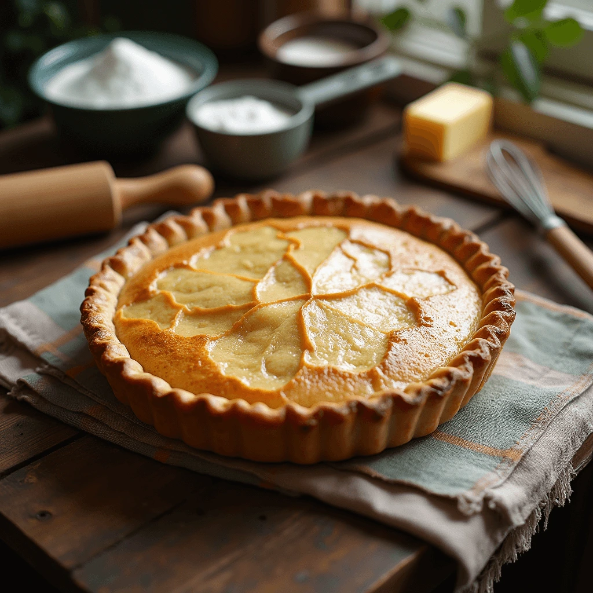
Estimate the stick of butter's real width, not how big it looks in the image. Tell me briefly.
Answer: Somewhere near 0.058 metres.
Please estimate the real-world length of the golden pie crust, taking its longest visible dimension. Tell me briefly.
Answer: 0.271 metres end to end.
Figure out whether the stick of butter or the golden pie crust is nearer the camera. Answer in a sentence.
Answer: The golden pie crust is nearer the lens.
